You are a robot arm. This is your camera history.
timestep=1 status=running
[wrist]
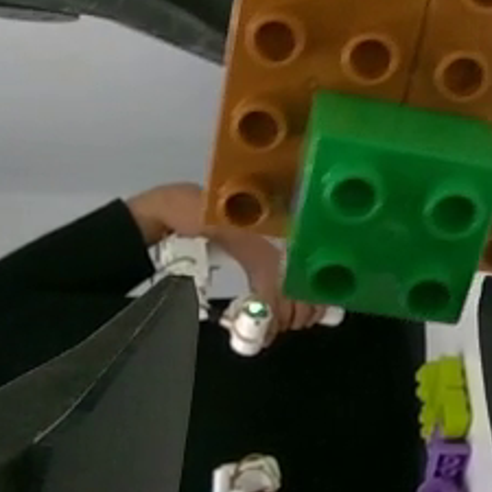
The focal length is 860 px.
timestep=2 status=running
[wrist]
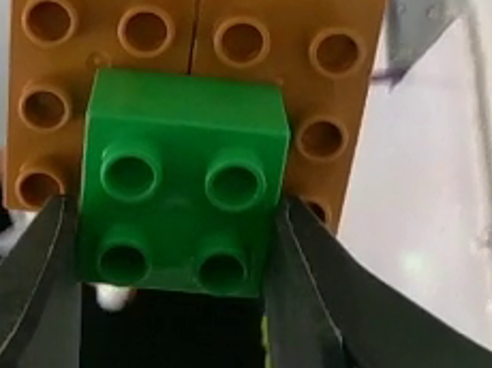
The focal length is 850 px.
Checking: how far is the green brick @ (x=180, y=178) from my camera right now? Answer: Somewhere near 12.9 cm.
